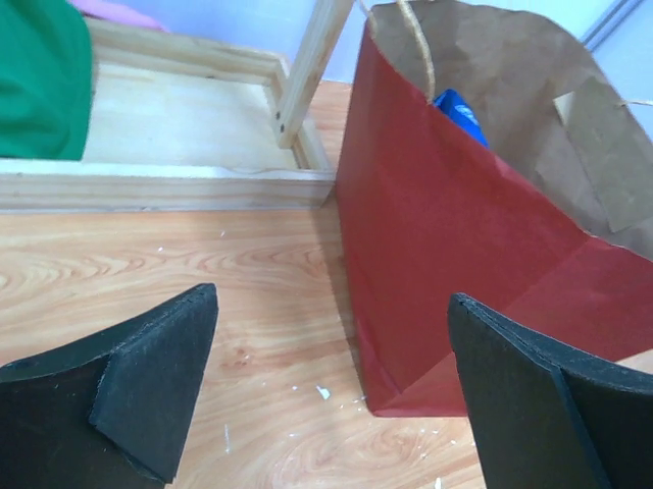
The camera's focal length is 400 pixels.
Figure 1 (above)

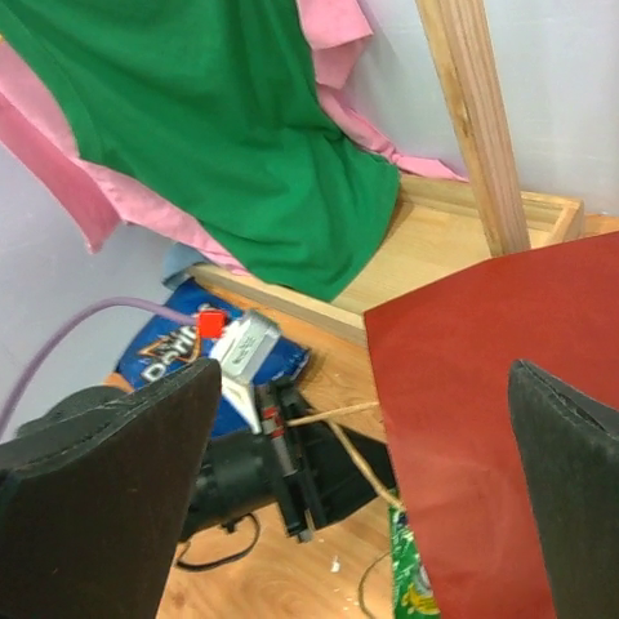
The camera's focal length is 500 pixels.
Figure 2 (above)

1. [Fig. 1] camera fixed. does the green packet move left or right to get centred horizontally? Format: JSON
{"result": "right"}
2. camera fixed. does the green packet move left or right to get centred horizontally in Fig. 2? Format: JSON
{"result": "left"}
